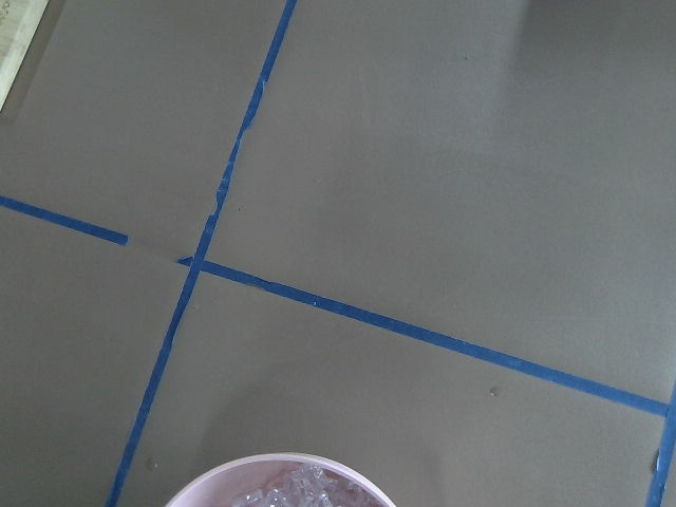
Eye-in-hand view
Q: So how far away from us is the spot at pixel [102, 430] in this picture?
1) 42.6 cm
2) 66.2 cm
A: 1)
Q: Estimate the distance between the camera and the spot at pixel [68, 36].
1) 22.7 cm
2) 49.6 cm
A: 2)
Q: depth of the spot at pixel [267, 136]
1) 44.7 cm
2) 26.4 cm
A: 1)
Q: Tell me the distance between the spot at pixel [248, 214] and the spot at pixel [68, 36].
1) 47.3 cm
2) 16.1 cm
3) 27.6 cm
A: 3)
